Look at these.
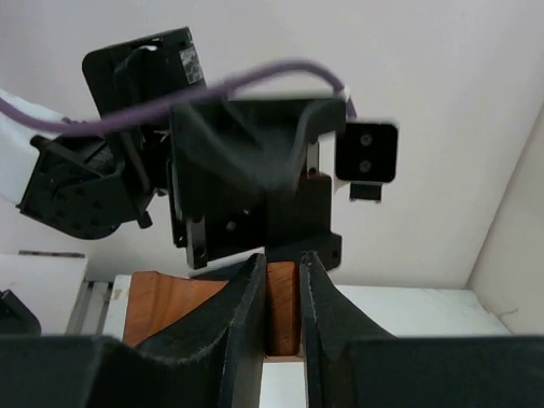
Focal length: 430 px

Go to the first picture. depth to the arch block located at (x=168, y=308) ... 6.0 in
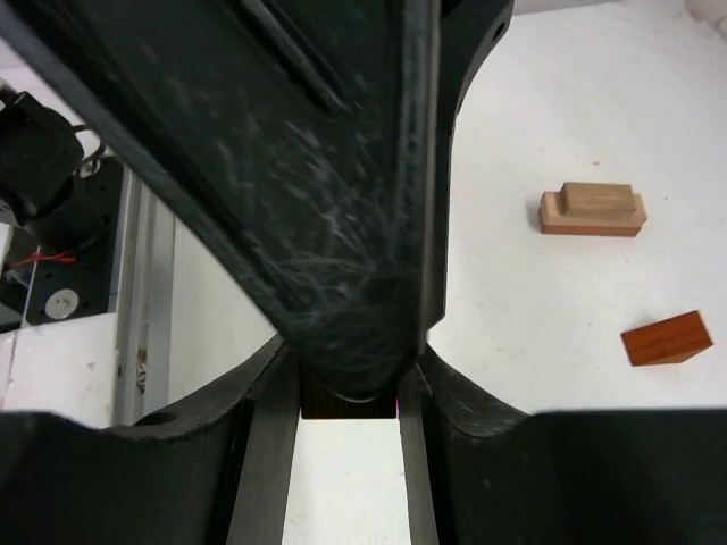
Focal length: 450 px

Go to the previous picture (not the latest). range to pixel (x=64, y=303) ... 24.3 in
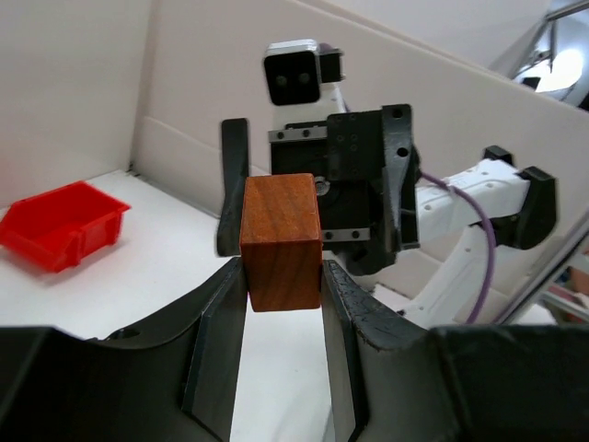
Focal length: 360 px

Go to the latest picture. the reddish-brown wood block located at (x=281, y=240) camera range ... 5.0 in
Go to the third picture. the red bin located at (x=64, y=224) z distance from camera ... 27.0 in
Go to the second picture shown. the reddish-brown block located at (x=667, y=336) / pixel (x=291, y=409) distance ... 13.7 in
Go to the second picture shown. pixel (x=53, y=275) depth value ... 16.7 in
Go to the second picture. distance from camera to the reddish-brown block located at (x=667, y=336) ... 13.9 in
